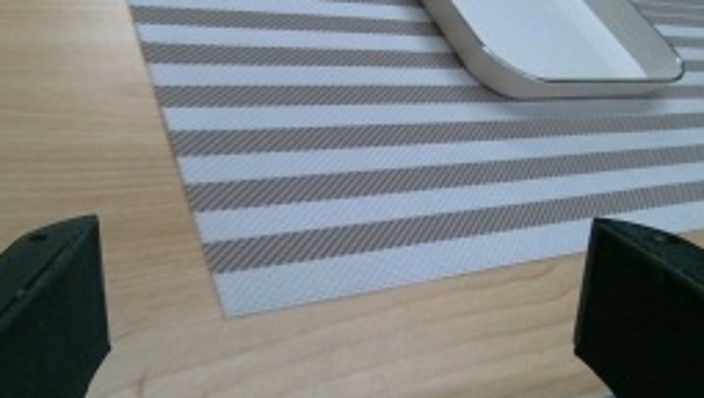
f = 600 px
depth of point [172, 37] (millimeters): 233
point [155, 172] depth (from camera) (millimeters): 192
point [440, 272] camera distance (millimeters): 217
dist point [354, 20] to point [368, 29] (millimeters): 8
